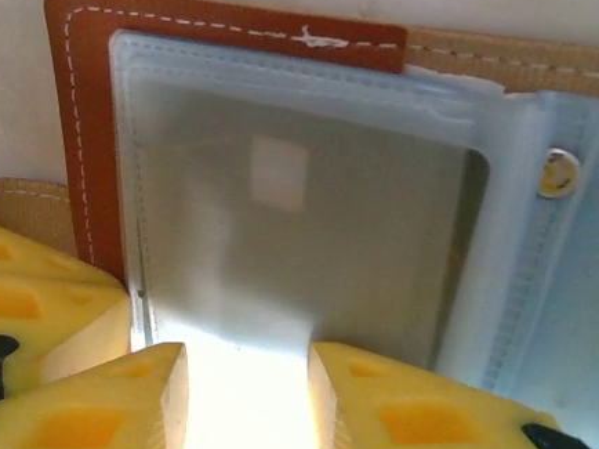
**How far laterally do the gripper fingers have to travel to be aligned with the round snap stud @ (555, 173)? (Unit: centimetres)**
3.9 centimeters right

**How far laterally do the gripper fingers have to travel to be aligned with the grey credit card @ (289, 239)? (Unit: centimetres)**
0.6 centimeters right

